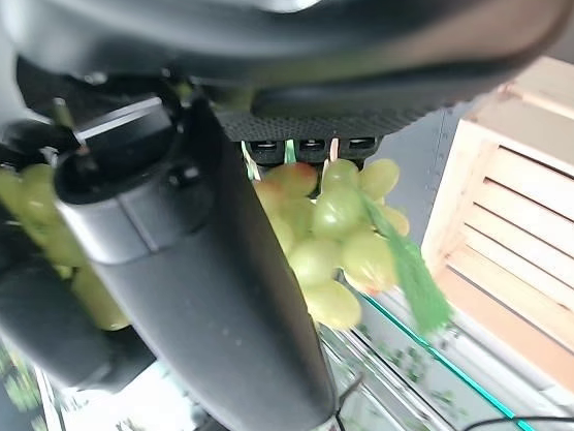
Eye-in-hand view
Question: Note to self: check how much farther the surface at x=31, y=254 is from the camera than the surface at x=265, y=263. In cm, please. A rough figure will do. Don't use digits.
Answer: five centimetres

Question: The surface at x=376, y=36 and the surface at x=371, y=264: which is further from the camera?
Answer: the surface at x=371, y=264

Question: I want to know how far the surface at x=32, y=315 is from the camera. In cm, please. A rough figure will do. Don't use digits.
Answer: eleven centimetres

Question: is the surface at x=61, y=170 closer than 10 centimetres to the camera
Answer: yep

